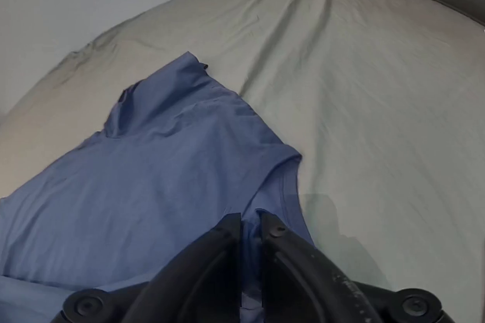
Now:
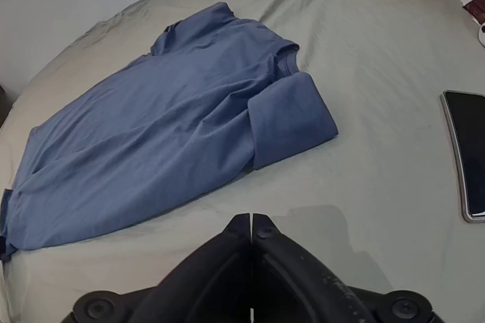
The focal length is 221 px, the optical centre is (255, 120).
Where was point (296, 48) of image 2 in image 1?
[296, 160]
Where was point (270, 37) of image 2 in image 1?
[256, 139]
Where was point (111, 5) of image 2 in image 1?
[81, 34]
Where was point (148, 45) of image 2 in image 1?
[104, 115]
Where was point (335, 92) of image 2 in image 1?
[355, 258]
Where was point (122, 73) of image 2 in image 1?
[77, 154]
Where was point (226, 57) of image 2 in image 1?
[195, 166]
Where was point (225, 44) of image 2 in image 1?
[193, 139]
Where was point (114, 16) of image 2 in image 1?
[85, 46]
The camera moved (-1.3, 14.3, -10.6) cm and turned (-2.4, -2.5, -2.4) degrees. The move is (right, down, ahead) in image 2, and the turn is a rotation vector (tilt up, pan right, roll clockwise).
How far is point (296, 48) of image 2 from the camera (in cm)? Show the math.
Match in image 1: (296, 160)
Lens distortion: small
With the camera's turn undone = (296, 160) rotated by (2.4, 2.5, 2.4) degrees = (304, 153)
Shift in y = 153 − 48 = 105 px
Pixels from centre = 153 − 120 = 33 px
Depth = (focal length × move down − pixels from centre × move ahead) / shift = (221 × 14.3 − 33 × (-10.6)) / 105 = (3160.3 − (-349.8)) / 105 = 3510.1 / 105 = 33.4 cm
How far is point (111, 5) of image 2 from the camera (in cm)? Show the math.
Match in image 1: (81, 34)
Lens distortion: too large to triangulate
Estimated depth ≈ 97.8 cm
